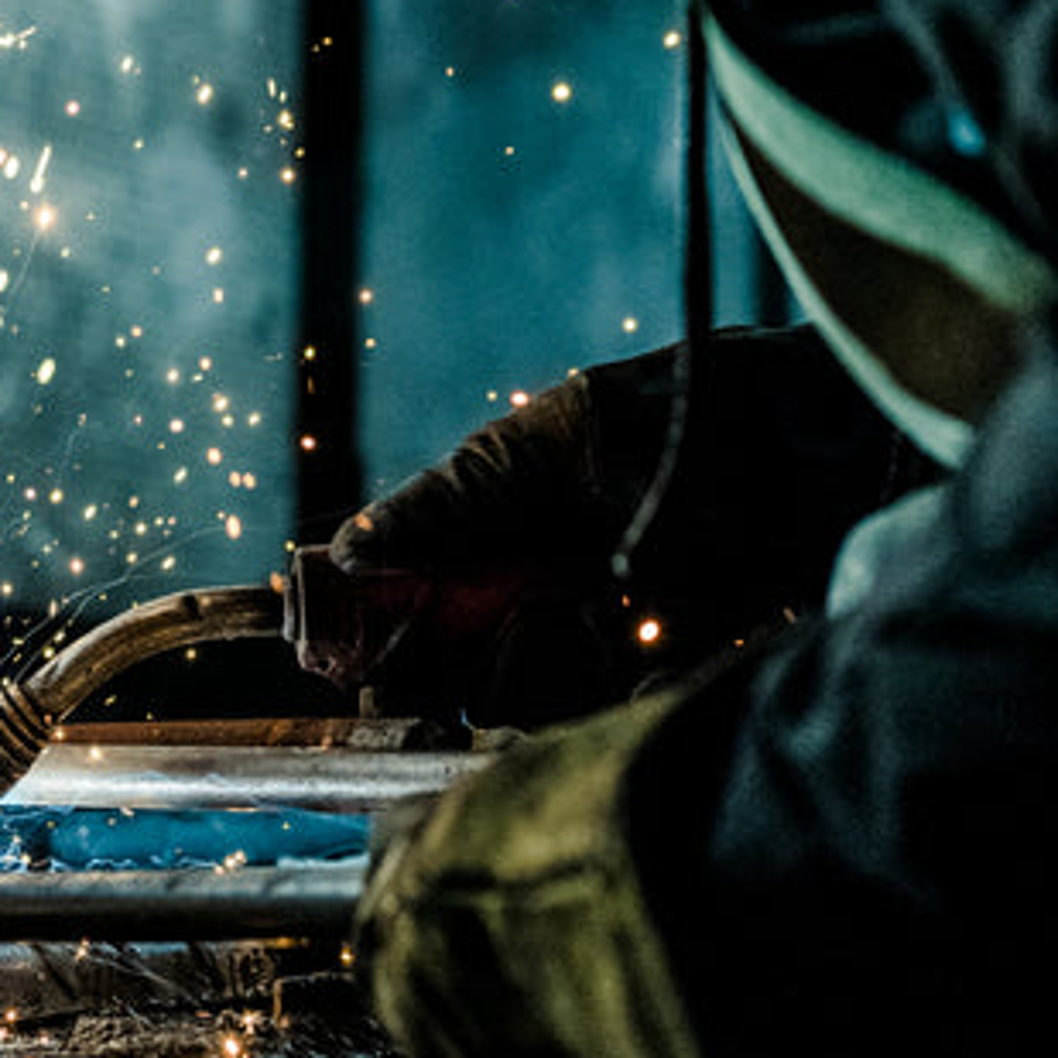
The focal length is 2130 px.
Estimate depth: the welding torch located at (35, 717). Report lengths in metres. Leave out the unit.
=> 0.819
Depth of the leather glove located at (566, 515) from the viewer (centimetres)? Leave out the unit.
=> 78.6
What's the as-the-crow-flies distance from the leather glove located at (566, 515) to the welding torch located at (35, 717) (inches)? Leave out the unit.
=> 8.6
